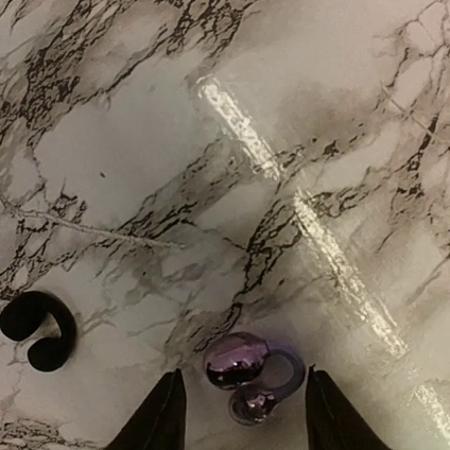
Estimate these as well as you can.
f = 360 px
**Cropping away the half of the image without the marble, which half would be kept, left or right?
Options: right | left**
right

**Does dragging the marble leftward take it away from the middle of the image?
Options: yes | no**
no

